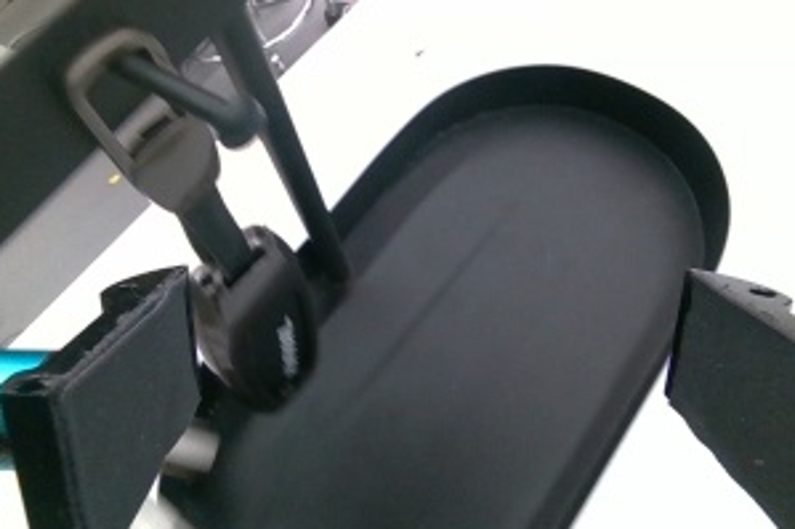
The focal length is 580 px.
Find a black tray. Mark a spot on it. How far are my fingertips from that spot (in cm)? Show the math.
Where the fingertips would meet: at (424, 306), depth: about 11.4 cm
Black tray: at (530, 219), depth: about 28.1 cm
Forward = object depth - fingertip depth = 28.1 - 11.4 = 16.7 cm
Right of the fingertips: about 6.6 cm
Down from the fingertips: about -3.1 cm
Total distance = sqrt(forward^2 + right^2 + down^2) = sqrt(16.7^2 + 6.6^2 + (-3.1)^2) = 18.2 cm
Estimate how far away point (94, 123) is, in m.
0.114
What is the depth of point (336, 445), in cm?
25.0
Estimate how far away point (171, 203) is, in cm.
13.9
